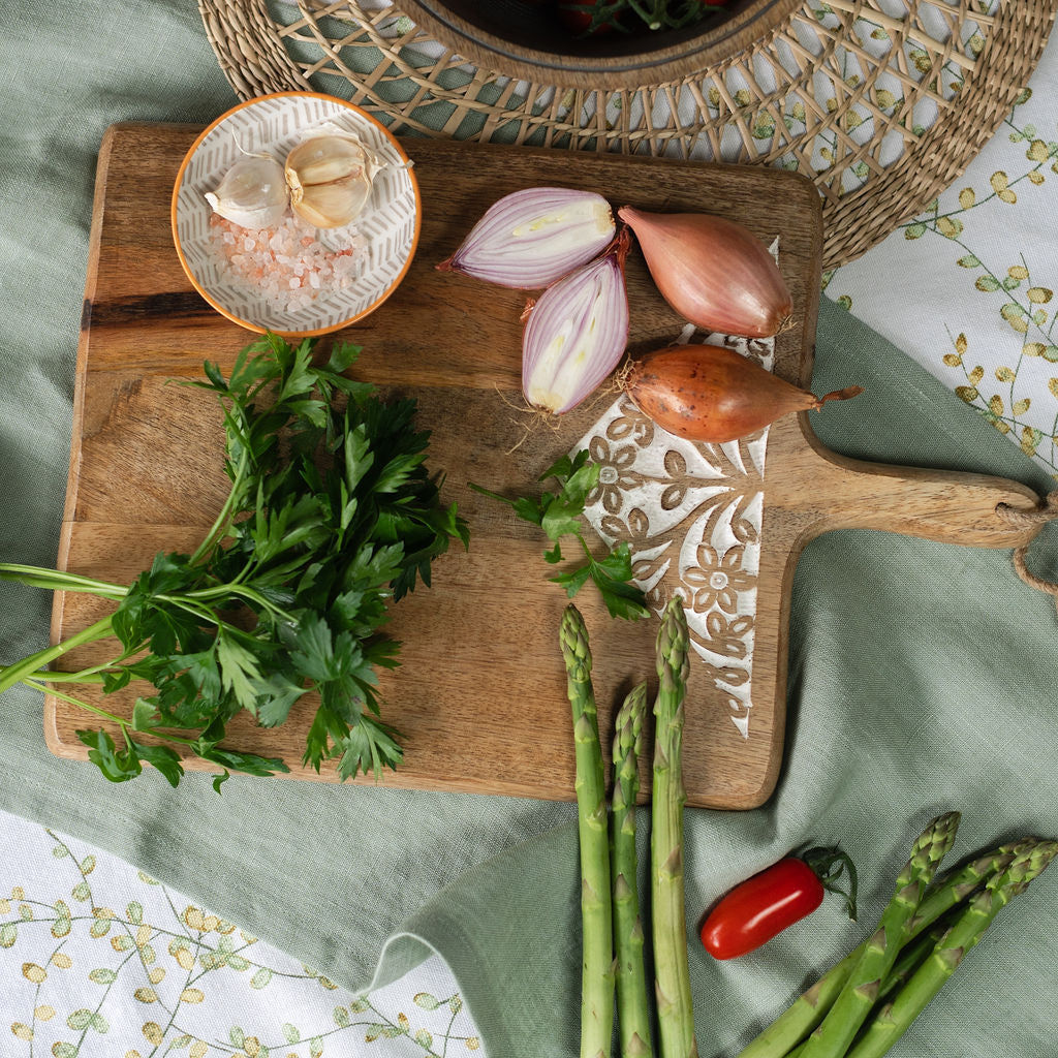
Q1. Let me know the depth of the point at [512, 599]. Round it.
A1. 22 inches

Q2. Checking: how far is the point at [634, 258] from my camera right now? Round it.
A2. 22 inches

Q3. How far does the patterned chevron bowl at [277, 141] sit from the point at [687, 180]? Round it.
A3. 6 inches

